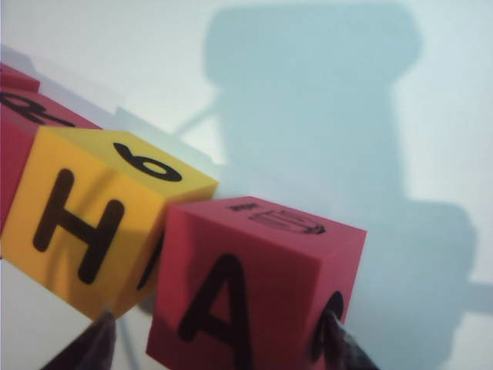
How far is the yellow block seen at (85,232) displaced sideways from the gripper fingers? Left: 4.6 cm.
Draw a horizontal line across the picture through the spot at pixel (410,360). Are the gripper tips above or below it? Above.
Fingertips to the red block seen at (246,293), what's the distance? About 1.1 cm.
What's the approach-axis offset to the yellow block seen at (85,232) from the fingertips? About 2.7 cm.
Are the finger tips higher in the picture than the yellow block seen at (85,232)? No.
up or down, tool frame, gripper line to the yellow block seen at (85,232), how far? Up: 0.8 cm.
